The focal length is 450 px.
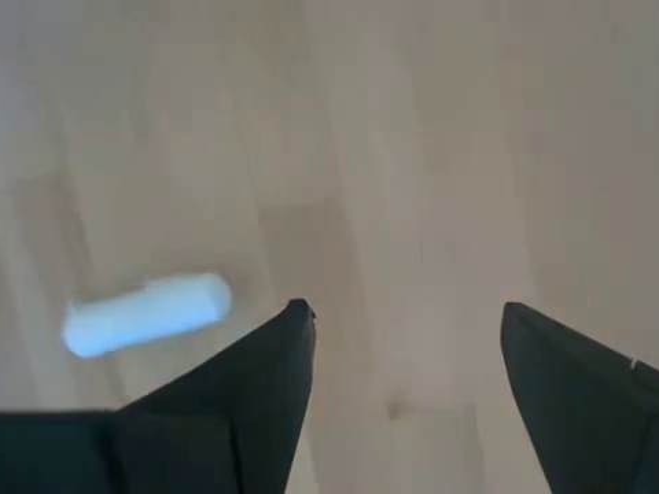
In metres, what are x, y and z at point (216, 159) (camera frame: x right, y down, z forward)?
(-0.061, -0.048, 0.247)

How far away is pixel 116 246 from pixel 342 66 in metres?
0.159

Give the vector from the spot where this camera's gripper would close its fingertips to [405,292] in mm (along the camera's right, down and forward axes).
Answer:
(24, 8, 139)

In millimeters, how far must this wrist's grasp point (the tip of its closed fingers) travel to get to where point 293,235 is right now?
147

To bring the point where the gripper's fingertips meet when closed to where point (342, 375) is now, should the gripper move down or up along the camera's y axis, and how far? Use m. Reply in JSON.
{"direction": "down", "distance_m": 0.055}

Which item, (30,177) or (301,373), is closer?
(301,373)

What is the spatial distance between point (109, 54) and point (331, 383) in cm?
21.8

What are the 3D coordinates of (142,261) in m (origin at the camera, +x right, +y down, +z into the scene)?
(-0.103, 0.008, 0.253)

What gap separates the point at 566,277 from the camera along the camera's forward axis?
241 millimetres

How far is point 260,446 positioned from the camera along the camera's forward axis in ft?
0.220

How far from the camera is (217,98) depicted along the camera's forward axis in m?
0.244

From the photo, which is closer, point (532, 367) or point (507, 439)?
point (532, 367)

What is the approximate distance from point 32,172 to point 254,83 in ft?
0.431

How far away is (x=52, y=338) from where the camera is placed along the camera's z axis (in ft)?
0.851

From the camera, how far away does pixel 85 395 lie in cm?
26.1

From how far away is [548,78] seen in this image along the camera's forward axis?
23.3 centimetres

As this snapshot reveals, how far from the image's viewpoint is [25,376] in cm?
26.2

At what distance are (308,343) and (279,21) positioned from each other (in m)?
0.205

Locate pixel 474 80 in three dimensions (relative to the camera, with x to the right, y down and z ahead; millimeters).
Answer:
(80, -92, 235)

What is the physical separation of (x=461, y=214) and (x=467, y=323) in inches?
2.44

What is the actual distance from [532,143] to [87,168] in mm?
246

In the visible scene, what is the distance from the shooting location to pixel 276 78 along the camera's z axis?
241 mm

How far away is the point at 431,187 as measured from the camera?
9.49 inches

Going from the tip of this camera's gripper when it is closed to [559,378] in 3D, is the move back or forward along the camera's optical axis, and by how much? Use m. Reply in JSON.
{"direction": "back", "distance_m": 0.035}
